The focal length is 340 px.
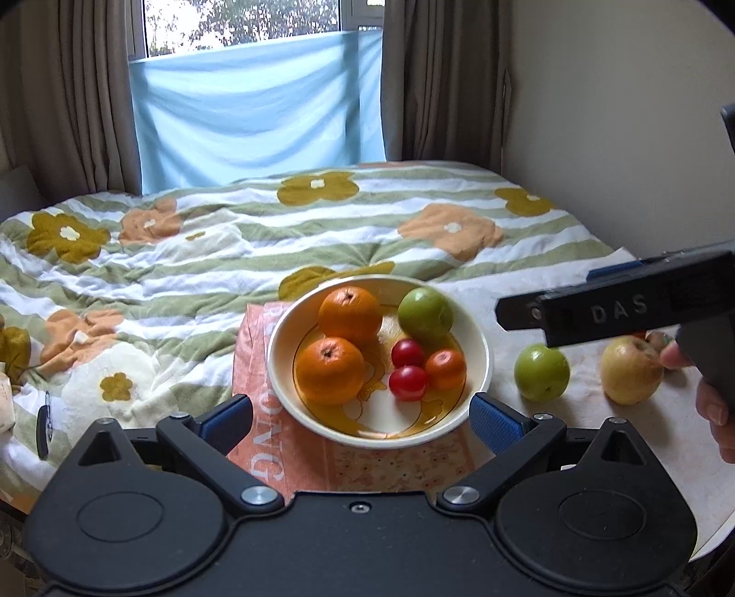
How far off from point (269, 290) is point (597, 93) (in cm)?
122.4

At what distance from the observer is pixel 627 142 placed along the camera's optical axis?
0.727 meters

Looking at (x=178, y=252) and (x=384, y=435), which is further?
(x=178, y=252)

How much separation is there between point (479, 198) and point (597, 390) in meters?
0.913

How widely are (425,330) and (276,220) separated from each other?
74.1cm

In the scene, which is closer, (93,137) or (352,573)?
(352,573)

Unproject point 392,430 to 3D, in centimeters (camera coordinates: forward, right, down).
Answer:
(26.8, 2.7, 9.0)

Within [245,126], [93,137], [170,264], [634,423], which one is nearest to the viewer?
[634,423]

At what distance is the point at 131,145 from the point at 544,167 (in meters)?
1.744

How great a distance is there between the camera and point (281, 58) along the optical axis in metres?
1.107

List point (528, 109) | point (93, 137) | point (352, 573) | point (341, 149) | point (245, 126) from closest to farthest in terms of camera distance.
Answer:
point (352, 573) → point (93, 137) → point (528, 109) → point (245, 126) → point (341, 149)

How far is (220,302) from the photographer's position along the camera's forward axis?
70.5 centimetres

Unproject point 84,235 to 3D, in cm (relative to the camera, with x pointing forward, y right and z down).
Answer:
(82.0, -89.5, -27.1)

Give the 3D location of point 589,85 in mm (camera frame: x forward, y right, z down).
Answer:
(769, 794, -810)

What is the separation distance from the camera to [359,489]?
0.237 metres

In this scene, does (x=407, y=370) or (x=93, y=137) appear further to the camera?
(x=93, y=137)

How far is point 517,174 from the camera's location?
1344mm

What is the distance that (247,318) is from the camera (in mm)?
373

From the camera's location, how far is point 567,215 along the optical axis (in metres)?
0.906

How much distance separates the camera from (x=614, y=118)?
73.9 cm

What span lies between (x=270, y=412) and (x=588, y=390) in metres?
0.311

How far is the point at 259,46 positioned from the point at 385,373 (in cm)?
146.3

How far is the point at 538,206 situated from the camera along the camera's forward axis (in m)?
0.986
